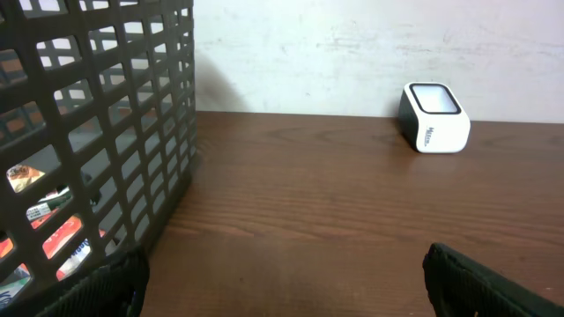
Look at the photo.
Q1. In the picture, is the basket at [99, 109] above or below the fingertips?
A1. In the picture, the basket at [99, 109] is above the fingertips.

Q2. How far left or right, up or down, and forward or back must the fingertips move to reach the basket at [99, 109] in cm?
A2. Travel 11.2 centimeters to the left, 2.3 centimeters up and 9.8 centimeters forward.

